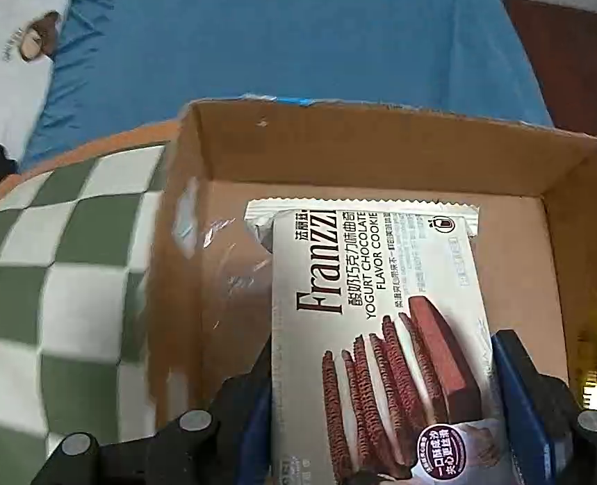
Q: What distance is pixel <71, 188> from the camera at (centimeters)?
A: 38.4 centimeters from the camera.
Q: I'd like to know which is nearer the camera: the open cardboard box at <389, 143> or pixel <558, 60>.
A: The open cardboard box at <389, 143>.
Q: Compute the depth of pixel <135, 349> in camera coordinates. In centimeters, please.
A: About 29.2 centimeters.
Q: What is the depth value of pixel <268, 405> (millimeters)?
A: Approximately 96 millimeters.
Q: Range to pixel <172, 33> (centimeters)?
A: Depth: 85.8 centimeters.
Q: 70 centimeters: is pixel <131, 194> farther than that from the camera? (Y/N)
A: N
